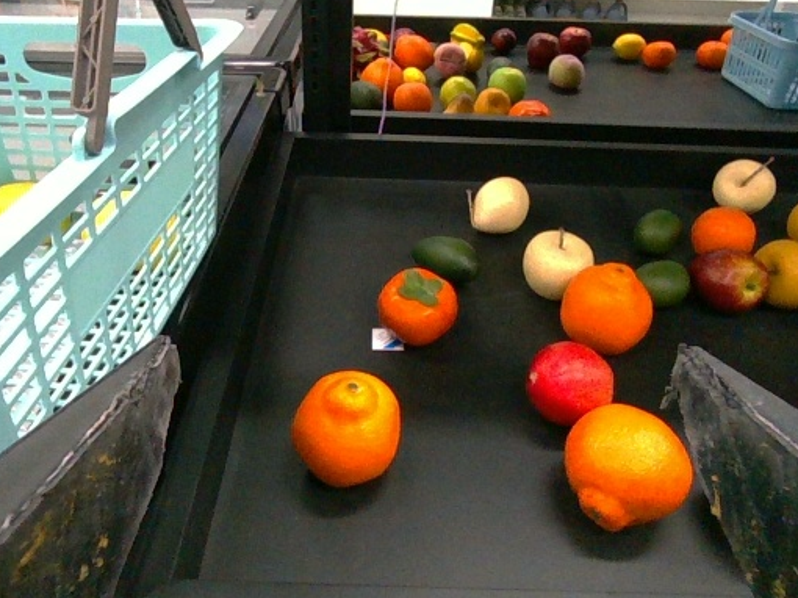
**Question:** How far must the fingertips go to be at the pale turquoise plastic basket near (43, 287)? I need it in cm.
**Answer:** 24.1

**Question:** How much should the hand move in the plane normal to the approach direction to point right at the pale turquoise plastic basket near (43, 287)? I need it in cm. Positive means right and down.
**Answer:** -15.8, 9.4

